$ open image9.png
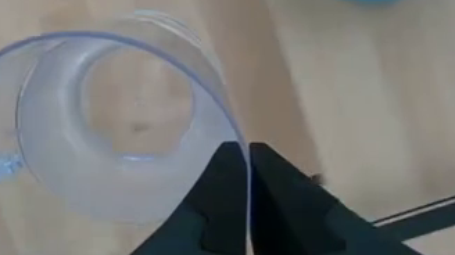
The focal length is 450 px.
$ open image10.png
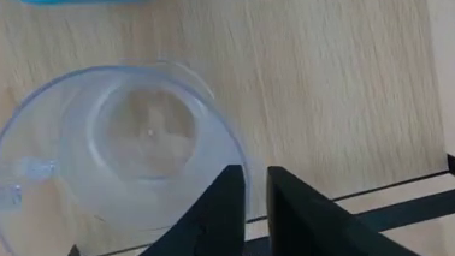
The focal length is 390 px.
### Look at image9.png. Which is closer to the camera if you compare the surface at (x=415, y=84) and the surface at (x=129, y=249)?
the surface at (x=415, y=84)

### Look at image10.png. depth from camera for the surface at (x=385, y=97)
0.189 m

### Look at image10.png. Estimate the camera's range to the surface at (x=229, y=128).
0.183 m

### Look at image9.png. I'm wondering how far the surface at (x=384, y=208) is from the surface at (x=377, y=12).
0.112 m

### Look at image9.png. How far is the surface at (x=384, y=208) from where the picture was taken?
0.263 m

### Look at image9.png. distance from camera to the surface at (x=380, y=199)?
0.262 m

